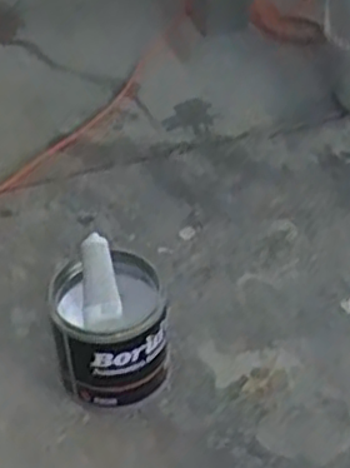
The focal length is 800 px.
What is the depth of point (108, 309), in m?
0.999
